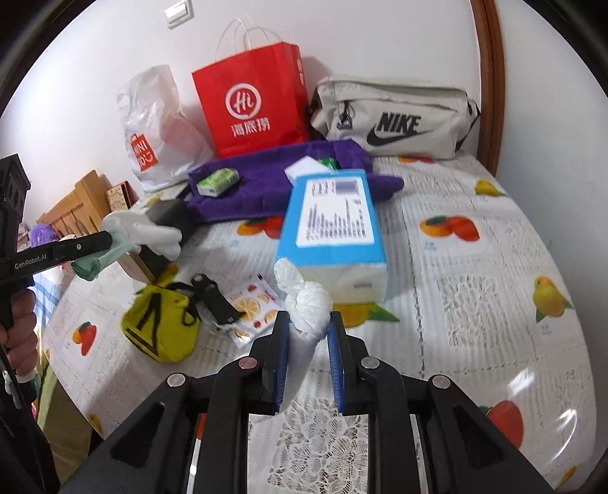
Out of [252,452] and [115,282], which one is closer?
[252,452]

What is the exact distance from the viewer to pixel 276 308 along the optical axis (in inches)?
8.57

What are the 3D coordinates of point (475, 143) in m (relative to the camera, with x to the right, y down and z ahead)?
(0.477, -0.328, 0.485)

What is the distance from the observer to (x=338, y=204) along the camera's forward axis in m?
0.223

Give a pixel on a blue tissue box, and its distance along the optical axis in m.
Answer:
(334, 224), 0.203 m

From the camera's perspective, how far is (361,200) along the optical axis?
0.224m

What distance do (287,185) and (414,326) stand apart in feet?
0.993

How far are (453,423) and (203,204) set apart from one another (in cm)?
36.7

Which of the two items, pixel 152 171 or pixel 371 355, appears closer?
pixel 371 355

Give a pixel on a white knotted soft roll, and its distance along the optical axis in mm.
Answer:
(306, 308), 111 mm

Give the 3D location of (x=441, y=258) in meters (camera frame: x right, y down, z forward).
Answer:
(0.145, 0.001, 0.227)

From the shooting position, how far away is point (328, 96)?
1.324 ft

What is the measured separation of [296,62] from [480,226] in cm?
48.5

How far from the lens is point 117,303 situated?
0.833ft

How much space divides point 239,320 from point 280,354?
142 millimetres

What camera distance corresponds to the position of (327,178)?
26.4 centimetres

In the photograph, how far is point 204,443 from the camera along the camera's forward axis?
0.040 m

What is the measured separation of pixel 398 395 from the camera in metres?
0.058

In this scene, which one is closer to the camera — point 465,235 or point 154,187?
point 465,235

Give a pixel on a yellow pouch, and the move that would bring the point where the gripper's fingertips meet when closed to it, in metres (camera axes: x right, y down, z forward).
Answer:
[159,326], offset (-0.142, 0.028, 0.053)
